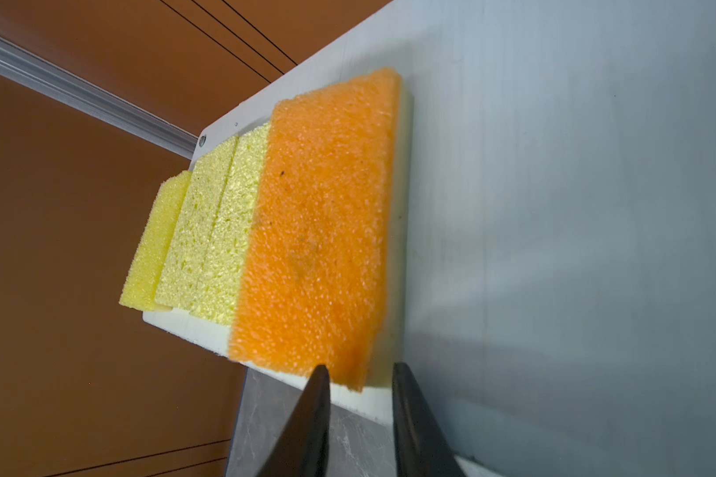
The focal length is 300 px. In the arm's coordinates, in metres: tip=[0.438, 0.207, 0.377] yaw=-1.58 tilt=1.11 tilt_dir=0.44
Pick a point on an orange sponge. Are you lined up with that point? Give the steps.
Orange sponge: pixel (309, 315)
Going straight down, the gripper lands at: (356, 378)
Offset right in the image ≈ -0.017 m
Offset up in the image ≈ 0.019 m
Image right, in the arm's axes = (cos(yaw), sin(yaw)) = (cos(-1.58), sin(-1.58)) = (-0.009, -1.000)
Image up, in the arm's axes = (-sin(yaw), cos(yaw)) = (1.000, -0.009)
Move = offset right × image right + offset up × image up = -0.017 × (-0.009, -1.000) + 0.019 × (1.000, -0.009) = (0.019, 0.017) m
Target = tip + move = (0.438, 0.207) + (0.019, 0.017) = (0.457, 0.224) m
Length of the move = √(0.019² + 0.017²) = 0.025 m
Lined up (within 0.02 m)? 0.025 ≥ 0.02, so no
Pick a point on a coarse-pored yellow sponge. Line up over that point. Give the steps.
Coarse-pored yellow sponge: pixel (215, 297)
Going straight down, the gripper lands at: (356, 378)
Offset right in the image ≈ -0.104 m
Offset up in the image ≈ 0.038 m
Image right, in the arm's axes = (cos(yaw), sin(yaw)) = (cos(-1.58), sin(-1.58)) = (-0.009, -1.000)
Image up, in the arm's axes = (-sin(yaw), cos(yaw)) = (1.000, -0.009)
Move = offset right × image right + offset up × image up = -0.104 × (-0.009, -1.000) + 0.038 × (1.000, -0.009) = (0.039, 0.104) m
Target = tip + move = (0.438, 0.207) + (0.039, 0.104) = (0.477, 0.311) m
Length of the move = √(0.039² + 0.104²) = 0.111 m
Lined up before moving (within 0.02 m)? 0.111 ≥ 0.02, so no
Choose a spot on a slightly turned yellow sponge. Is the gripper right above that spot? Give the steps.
Slightly turned yellow sponge: pixel (148, 262)
Going straight down, the gripper lands at: (356, 378)
Offset right in the image ≈ -0.231 m
Offset up in the image ≈ 0.082 m
Image right, in the arm's axes = (cos(yaw), sin(yaw)) = (cos(-1.58), sin(-1.58)) = (-0.009, -1.000)
Image up, in the arm's axes = (-sin(yaw), cos(yaw)) = (1.000, -0.009)
Move = offset right × image right + offset up × image up = -0.231 × (-0.009, -1.000) + 0.082 × (1.000, -0.009) = (0.084, 0.230) m
Target = tip + move = (0.438, 0.207) + (0.084, 0.230) = (0.522, 0.437) m
Length of the move = √(0.084² + 0.230²) = 0.245 m
Lined up (within 0.02 m)? 0.245 ≥ 0.02, so no
